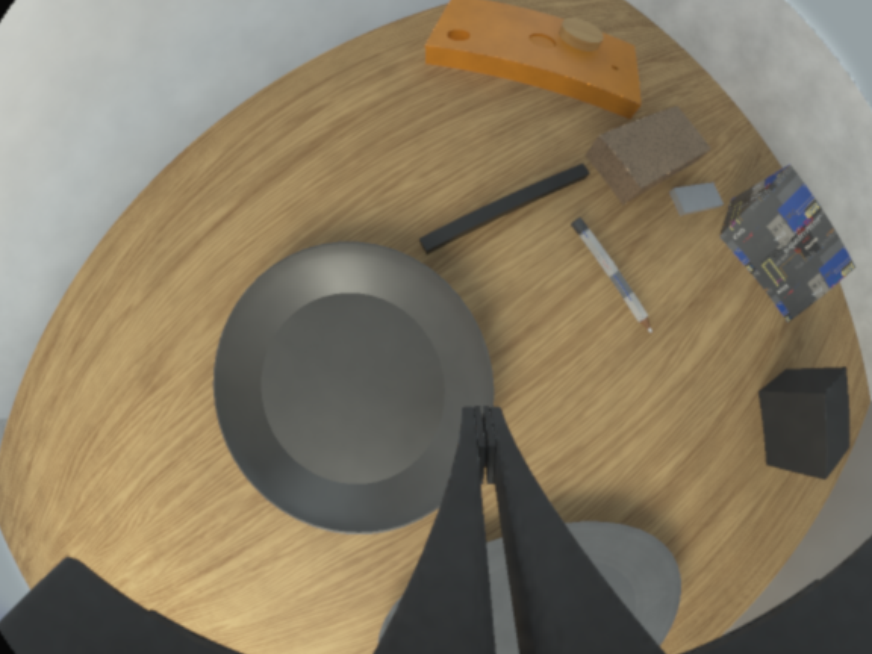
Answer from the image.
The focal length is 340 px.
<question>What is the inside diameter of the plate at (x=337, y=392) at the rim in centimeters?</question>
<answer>18.8cm</answer>
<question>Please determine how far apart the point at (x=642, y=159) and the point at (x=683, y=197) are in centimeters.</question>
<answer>6.5cm</answer>
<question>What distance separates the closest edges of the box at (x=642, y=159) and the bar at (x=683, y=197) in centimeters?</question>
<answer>1.1cm</answer>
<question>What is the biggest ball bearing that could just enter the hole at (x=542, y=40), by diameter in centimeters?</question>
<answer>2.7cm</answer>
